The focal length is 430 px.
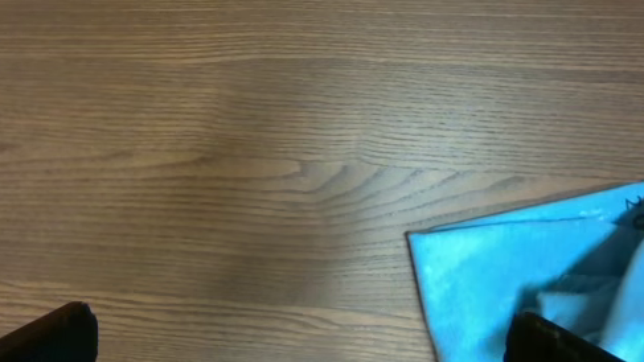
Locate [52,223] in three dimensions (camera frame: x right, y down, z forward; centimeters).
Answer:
(-23.8, 3.8, 36.8)

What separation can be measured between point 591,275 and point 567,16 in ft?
0.71

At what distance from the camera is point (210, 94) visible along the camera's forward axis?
36.8 centimetres

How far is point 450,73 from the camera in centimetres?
36.7

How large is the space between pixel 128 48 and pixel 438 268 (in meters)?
0.33

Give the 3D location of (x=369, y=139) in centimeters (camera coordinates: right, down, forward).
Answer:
(4.0, -3.5, 36.7)

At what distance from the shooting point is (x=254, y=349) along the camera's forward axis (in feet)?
1.20

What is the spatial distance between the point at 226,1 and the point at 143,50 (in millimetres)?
85

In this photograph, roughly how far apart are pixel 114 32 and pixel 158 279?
0.22m

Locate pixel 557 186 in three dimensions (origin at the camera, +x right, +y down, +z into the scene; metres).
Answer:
(0.196, 0.005, 0.365)

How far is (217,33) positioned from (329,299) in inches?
9.78

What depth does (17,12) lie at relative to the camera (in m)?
0.37

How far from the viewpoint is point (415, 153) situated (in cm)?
36.6

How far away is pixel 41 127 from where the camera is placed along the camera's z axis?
1.211 ft

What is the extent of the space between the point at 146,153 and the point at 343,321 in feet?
0.73

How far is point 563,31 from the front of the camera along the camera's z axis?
0.37m

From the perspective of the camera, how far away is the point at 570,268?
36.1 centimetres

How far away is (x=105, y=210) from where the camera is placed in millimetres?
368
